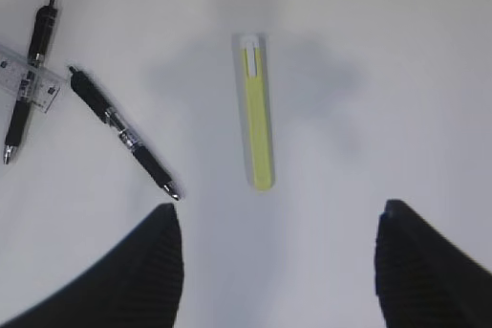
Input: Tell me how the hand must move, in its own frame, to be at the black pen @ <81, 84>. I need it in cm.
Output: 15.8 to the left; 6.7 down; 27.8 forward
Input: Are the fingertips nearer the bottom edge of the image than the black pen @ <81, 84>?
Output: yes
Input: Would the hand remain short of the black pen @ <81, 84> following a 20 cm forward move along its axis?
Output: yes
